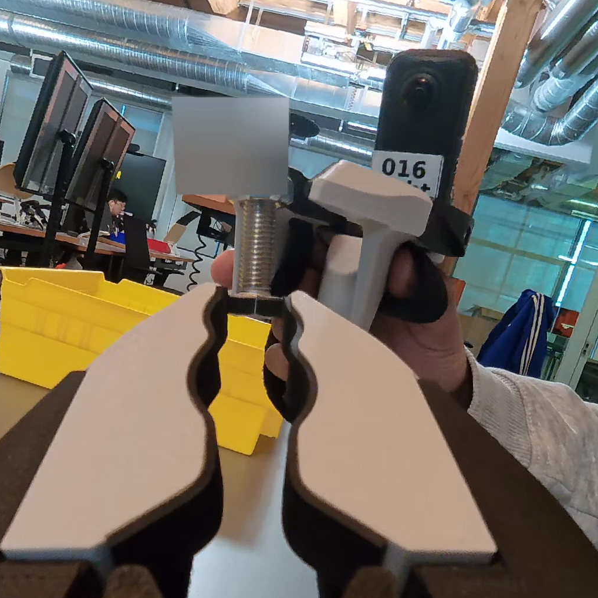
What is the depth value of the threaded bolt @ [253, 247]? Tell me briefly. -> Close to 13.5 centimetres.
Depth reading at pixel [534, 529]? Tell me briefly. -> Maybe 6.7 centimetres.
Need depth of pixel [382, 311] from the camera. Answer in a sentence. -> It's about 20.4 centimetres away.
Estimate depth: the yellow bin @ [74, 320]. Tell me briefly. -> Around 41.7 centimetres.
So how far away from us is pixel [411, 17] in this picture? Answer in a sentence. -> That's 417.1 centimetres.
